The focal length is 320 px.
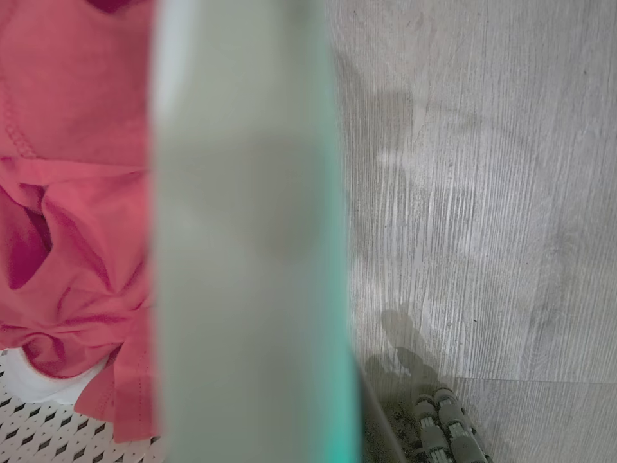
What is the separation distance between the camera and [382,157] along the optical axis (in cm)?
33.1

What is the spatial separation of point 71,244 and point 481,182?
1.115ft

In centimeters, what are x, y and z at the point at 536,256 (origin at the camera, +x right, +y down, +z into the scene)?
(22.5, 2.4, 32.8)

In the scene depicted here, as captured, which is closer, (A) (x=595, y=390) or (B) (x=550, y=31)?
(B) (x=550, y=31)

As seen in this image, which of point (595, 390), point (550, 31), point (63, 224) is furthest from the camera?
point (595, 390)

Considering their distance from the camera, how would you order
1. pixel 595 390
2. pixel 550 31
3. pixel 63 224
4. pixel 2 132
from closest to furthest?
pixel 2 132, pixel 63 224, pixel 550 31, pixel 595 390

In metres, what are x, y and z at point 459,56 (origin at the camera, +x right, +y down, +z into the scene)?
(0.144, -0.169, 0.310)

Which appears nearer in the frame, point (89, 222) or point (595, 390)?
point (89, 222)

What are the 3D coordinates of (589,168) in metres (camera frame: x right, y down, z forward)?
(0.266, -0.060, 0.312)

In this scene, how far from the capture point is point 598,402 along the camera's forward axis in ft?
1.13

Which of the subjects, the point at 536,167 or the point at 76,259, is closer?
the point at 76,259

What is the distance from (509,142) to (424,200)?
0.311 feet

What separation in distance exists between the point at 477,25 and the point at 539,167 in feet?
0.48

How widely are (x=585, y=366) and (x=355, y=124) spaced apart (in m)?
0.35

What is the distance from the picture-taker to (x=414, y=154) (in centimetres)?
32.6

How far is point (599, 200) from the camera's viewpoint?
314 millimetres

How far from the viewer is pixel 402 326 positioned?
352 mm

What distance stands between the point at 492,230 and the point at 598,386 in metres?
0.20

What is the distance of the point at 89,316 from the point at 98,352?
0.087 ft

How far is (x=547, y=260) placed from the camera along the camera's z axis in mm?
328

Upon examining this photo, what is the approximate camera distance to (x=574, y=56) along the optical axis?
0.30 metres

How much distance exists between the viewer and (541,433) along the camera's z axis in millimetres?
359

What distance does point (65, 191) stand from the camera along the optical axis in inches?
5.21
